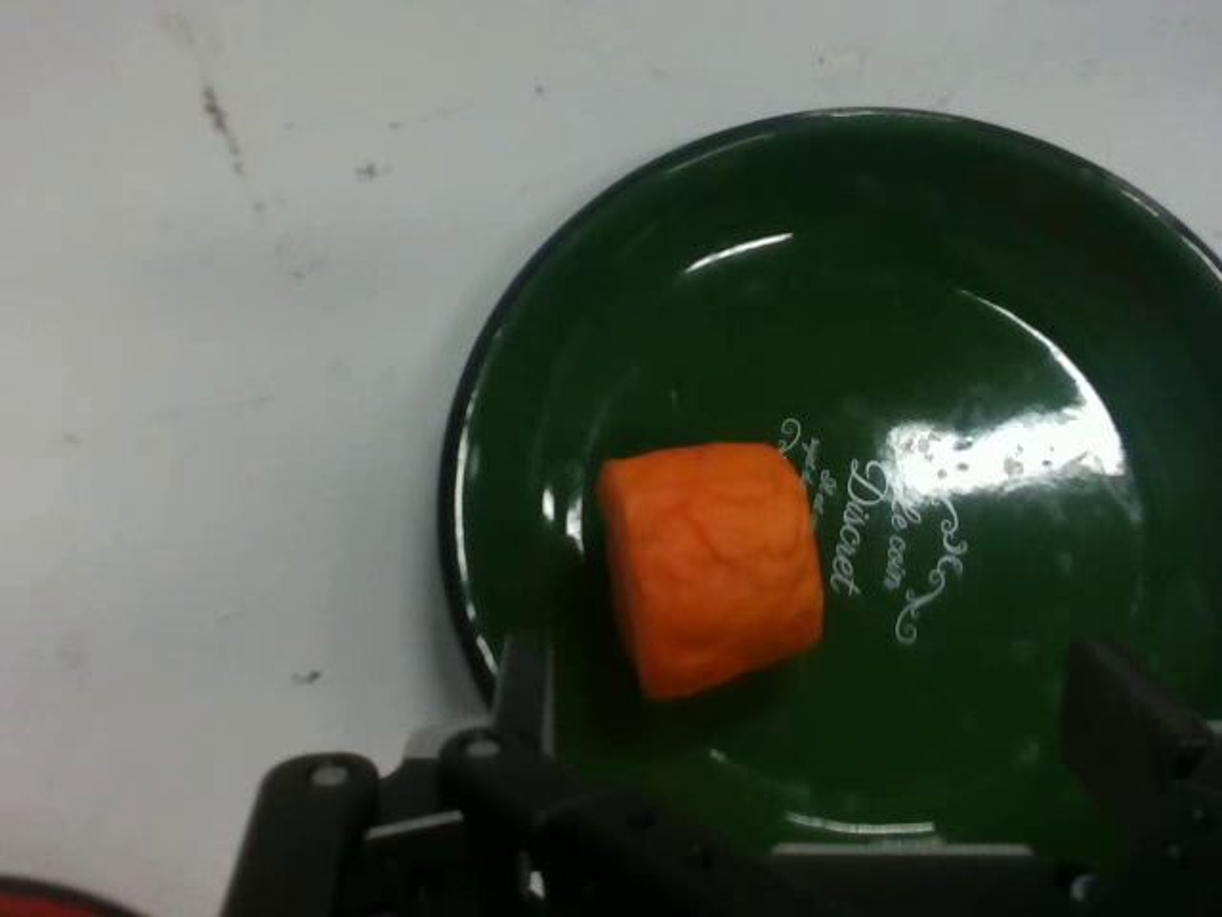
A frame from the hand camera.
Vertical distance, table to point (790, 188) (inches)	0.7
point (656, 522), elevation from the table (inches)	2.3
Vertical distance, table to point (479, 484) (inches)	0.9
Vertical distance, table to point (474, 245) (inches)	0.0
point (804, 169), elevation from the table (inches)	0.8
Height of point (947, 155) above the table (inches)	1.0
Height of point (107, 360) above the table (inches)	0.0
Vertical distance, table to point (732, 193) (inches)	0.8
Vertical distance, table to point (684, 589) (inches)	2.2
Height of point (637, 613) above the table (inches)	2.1
